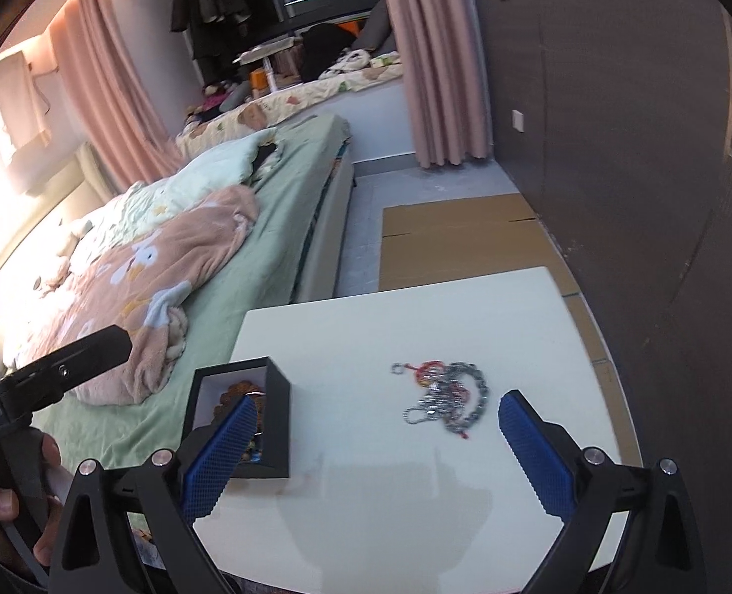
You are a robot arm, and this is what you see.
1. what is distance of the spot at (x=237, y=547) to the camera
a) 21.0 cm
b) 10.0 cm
a
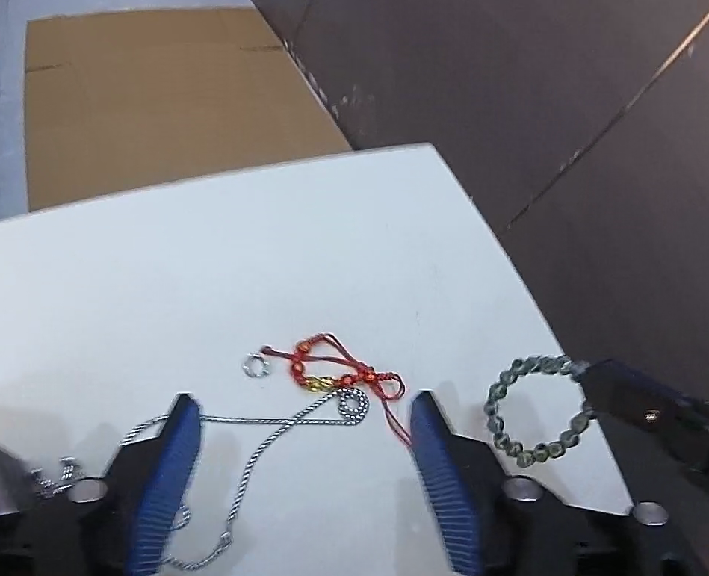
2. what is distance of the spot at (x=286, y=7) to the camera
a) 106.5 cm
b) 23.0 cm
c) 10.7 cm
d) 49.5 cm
a
